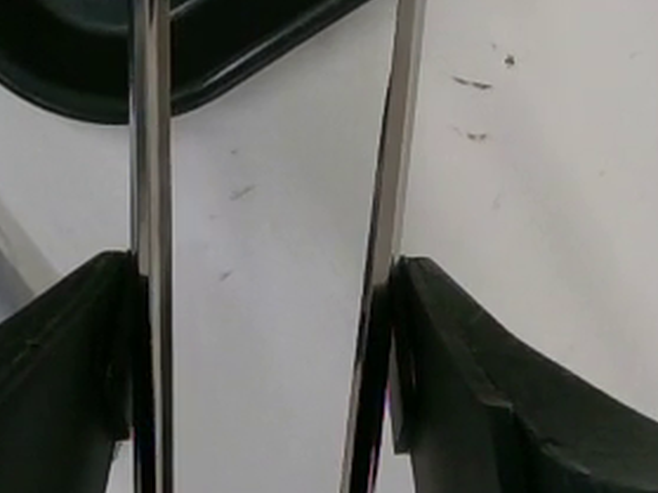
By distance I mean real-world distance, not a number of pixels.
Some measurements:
**Tell me the distance between point x=277, y=472 and point x=390, y=329. Reply in plain English.**
The distance is about 13.5 cm.

**Estimate how far from the lens point x=241, y=114 is. Reply in plain English.**
22.6 cm or so.

**Which is nearest the camera out of point x=640, y=409 and point x=619, y=86? Reply in plain English.**
It looks like point x=619, y=86 is nearer.

